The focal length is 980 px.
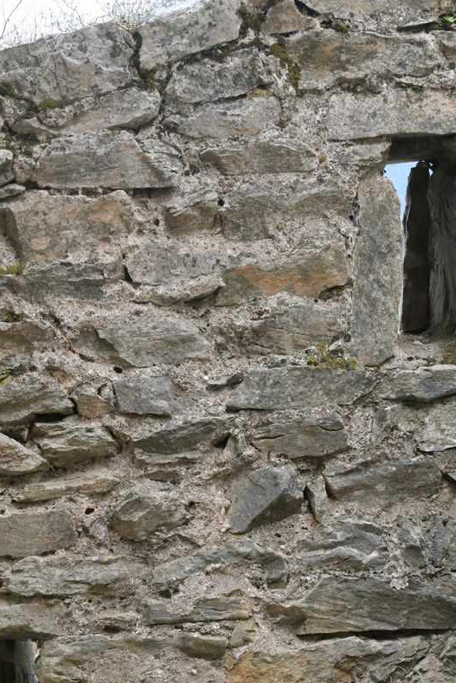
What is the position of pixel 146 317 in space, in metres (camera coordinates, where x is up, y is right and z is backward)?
(0.08, -0.28, -3.37)

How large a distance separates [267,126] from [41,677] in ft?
6.63

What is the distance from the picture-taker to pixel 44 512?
3.18 m

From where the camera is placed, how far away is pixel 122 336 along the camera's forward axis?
3.33 meters

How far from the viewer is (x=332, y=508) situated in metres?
3.32

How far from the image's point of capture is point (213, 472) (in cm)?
329

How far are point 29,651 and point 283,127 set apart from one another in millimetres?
2270

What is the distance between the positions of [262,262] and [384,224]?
467 mm

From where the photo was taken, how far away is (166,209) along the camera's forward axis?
345 cm

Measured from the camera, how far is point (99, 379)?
10.9 ft

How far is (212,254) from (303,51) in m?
0.79

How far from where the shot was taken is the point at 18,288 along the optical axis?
334cm

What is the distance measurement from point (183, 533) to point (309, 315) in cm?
87

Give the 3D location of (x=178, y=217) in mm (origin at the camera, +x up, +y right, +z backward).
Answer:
(418, -168, -3440)

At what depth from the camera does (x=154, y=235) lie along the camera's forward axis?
11.3ft

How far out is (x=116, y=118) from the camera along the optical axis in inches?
137

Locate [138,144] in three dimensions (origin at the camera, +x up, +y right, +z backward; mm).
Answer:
(666, -306, -3457)

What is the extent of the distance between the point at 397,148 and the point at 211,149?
73cm
